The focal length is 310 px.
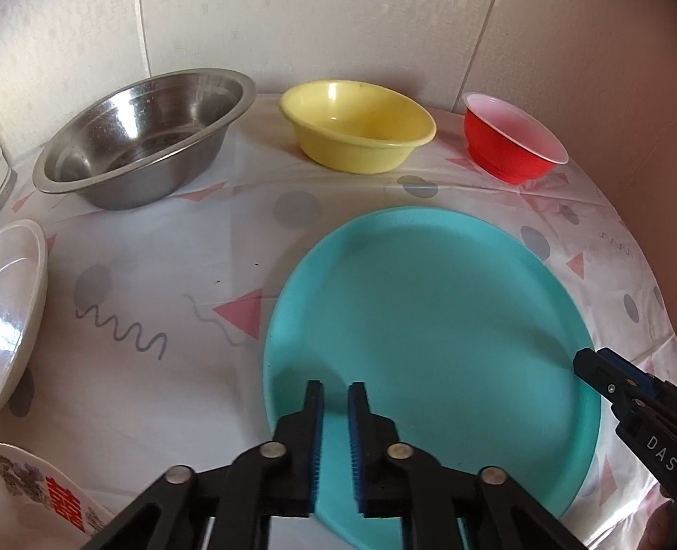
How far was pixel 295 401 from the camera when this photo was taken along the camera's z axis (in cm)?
12.2

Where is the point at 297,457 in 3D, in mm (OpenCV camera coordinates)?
(-11, 49, 71)

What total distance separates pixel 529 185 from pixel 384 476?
305mm

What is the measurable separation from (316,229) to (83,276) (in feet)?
0.492

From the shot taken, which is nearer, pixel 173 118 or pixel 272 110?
pixel 173 118

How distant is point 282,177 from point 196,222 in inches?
2.63

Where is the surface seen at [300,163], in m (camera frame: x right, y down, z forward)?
(-0.028, -0.083, 0.215)

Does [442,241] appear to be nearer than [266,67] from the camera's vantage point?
Yes

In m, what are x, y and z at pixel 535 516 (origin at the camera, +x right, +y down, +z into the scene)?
(0.046, 0.053, 0.041)

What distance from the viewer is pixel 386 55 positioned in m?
0.297

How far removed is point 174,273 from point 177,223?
3.8cm

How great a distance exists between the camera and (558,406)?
0.441ft

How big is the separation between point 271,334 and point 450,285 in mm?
104

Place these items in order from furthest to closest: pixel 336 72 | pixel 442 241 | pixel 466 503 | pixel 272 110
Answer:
pixel 336 72 → pixel 272 110 → pixel 442 241 → pixel 466 503

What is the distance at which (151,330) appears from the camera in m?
0.131

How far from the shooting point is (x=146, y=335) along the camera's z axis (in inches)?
5.07

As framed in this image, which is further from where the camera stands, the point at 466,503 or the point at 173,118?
the point at 173,118

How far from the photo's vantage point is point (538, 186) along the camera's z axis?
0.868ft

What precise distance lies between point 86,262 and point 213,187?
0.327ft

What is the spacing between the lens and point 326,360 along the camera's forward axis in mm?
135

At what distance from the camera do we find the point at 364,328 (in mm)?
147

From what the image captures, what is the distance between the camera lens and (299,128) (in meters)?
0.188

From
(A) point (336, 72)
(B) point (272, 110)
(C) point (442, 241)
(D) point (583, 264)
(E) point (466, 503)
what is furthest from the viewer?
(A) point (336, 72)
